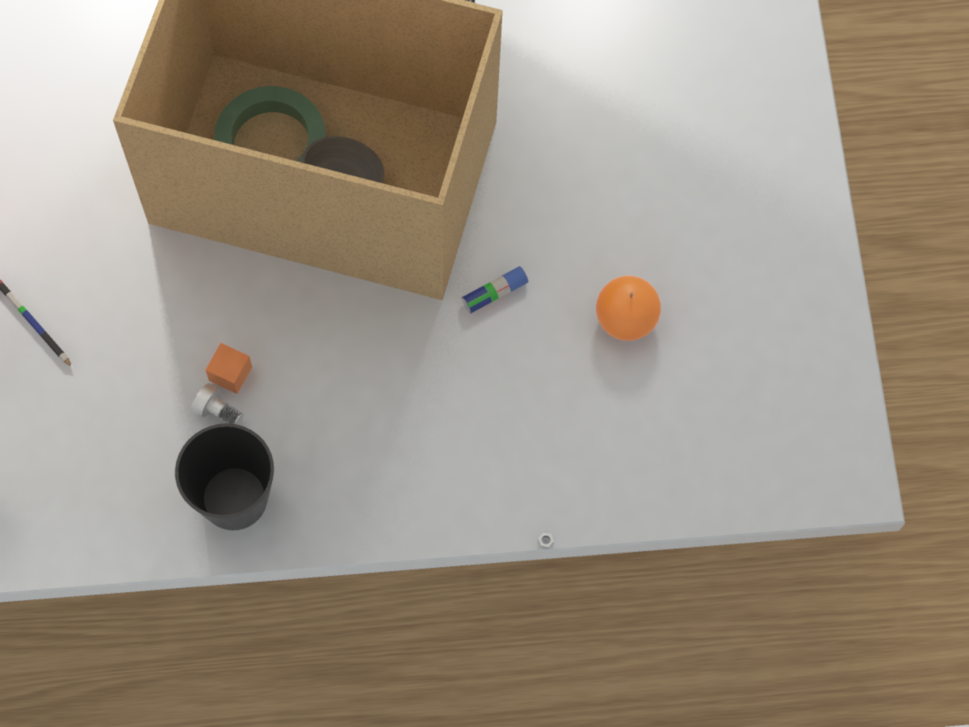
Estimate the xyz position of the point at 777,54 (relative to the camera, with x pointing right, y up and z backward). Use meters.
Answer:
(0.299, 0.315, -2.002)

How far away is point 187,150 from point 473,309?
0.324m

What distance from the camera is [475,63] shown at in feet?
6.089

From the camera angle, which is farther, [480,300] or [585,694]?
[585,694]

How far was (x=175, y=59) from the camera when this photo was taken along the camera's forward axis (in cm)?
184.6

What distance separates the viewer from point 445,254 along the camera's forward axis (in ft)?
5.961

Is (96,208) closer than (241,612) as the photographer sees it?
Yes

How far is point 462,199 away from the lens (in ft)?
6.032

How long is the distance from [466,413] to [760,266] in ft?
1.068

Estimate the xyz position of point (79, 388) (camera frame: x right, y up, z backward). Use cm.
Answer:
(-38.5, -2.3, -186.3)

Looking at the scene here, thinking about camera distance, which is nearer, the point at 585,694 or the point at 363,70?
the point at 363,70

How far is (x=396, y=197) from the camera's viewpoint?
170.6cm

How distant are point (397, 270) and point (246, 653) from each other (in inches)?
28.96

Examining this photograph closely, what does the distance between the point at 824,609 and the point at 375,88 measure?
3.031 feet

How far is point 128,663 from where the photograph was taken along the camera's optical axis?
2.401 m

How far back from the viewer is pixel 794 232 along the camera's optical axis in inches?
76.15

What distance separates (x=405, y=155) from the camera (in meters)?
1.951
